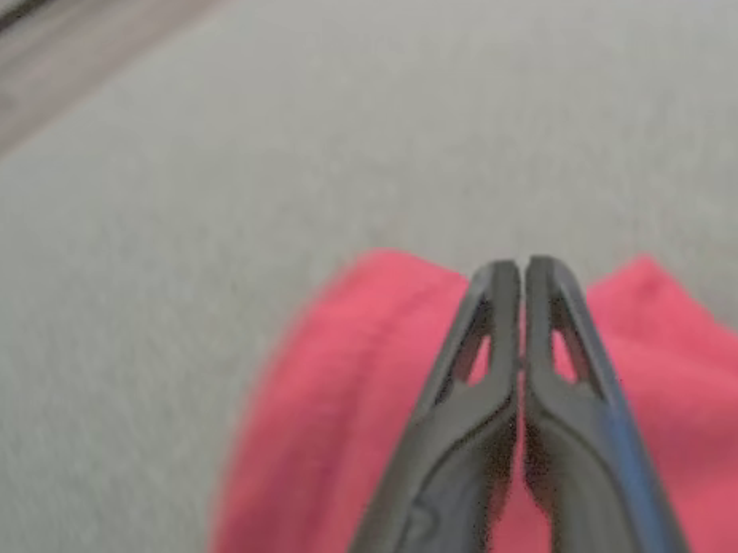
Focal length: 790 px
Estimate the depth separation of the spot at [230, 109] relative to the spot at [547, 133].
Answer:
12.2 cm
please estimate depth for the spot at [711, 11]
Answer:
26.6 cm
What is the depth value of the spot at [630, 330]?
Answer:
15.0 cm
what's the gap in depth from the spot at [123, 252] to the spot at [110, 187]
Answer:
4.9 cm
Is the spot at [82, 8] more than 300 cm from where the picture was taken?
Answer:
no
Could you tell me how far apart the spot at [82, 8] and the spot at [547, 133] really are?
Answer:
190.0 cm
